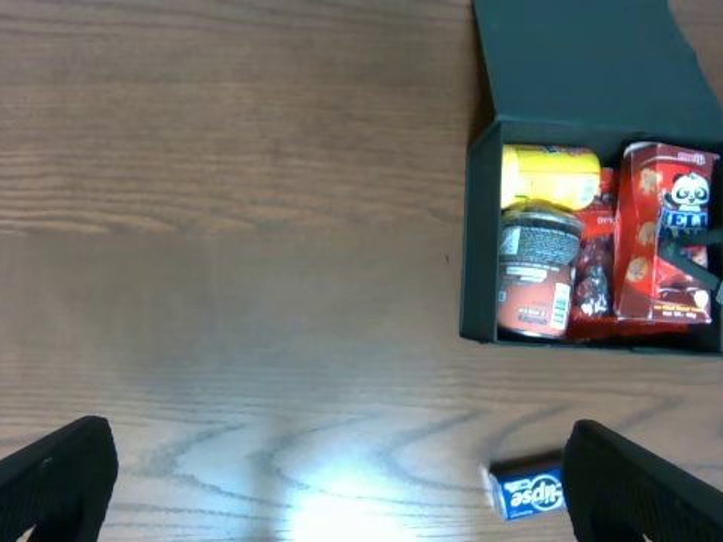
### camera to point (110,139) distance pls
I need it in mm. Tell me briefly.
Maybe 450 mm.

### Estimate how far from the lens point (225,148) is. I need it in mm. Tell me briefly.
460 mm or so.

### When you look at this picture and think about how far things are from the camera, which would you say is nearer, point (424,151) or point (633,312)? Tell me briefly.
That would be point (633,312).

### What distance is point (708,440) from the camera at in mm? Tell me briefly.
Roughly 486 mm from the viewpoint.

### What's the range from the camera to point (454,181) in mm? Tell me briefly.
About 478 mm from the camera.

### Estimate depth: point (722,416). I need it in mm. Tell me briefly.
It's 489 mm away.

